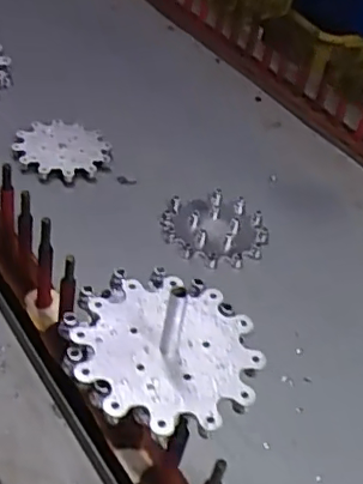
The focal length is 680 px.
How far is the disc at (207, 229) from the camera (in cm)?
97.5
